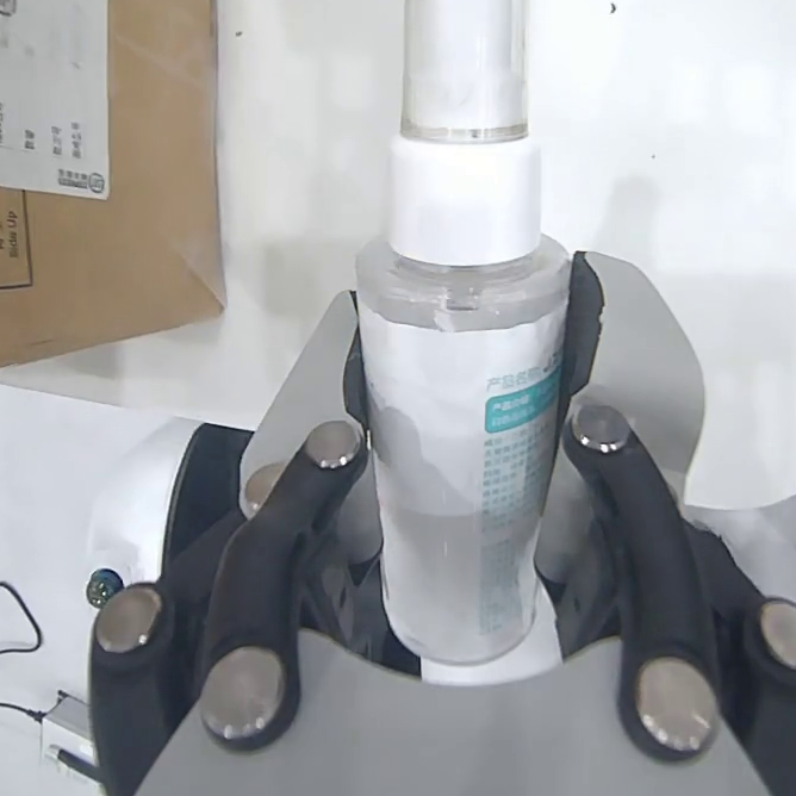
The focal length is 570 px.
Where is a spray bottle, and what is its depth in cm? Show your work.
Position in the image: (465, 286)
Edge pixels: (359, 300), (566, 300)
Span in pixels = 566 − 359 = 207 px
Physical span ≈ 3.6 cm
Depth = focal length × physical span ÷ span in pixels = 570 × 3.6 ÷ 207 = 9.9 cm
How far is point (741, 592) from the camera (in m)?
0.072
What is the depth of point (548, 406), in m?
0.107
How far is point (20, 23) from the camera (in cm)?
17.3
